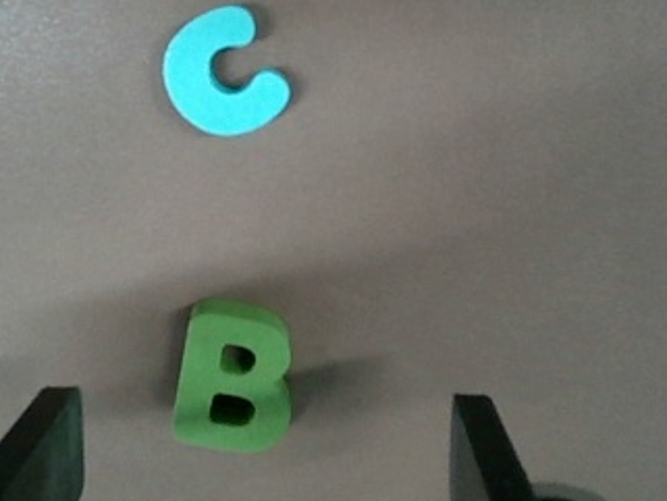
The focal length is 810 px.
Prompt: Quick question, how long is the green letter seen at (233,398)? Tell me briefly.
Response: The estimated length of the green letter seen at (233,398) is 33 millimetres.

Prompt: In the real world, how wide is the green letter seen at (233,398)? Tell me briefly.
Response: The real width of the green letter seen at (233,398) is roughly 22 millimetres.

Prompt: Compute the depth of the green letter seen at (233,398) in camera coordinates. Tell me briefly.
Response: The distance from the camera to the green letter seen at (233,398) is 180 millimetres.

